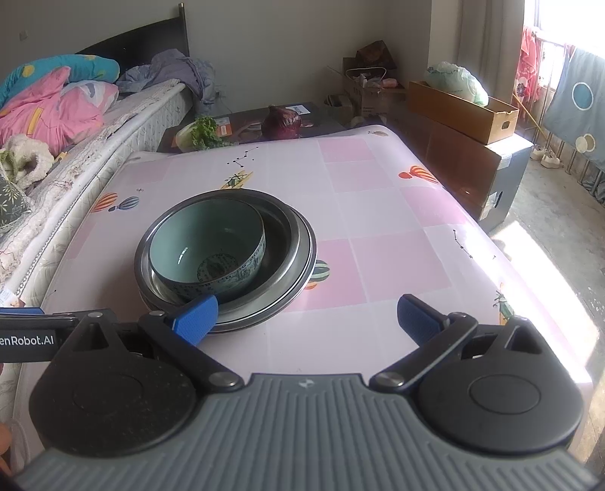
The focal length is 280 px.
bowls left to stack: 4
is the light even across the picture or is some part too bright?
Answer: too bright near the window on the right
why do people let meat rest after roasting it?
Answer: resting lets the juices settle back into the meat so it stays moist when you cut it.
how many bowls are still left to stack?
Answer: 4 bowls
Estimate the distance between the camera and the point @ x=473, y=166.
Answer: approx. 85.0 cm
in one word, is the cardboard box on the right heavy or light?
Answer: unknown
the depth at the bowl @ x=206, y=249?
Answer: approx. 30.2 cm
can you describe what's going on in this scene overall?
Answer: a black gripper with two blue-tipped fingers is reaching over a table with a pink and white checked cover, where a greenish bowl sits in round metal dishes. behind it there's a bed piled with bedding, some leafy greens on a low dark surface, and cardboard boxes. laundry hangs by the bright window on the right.
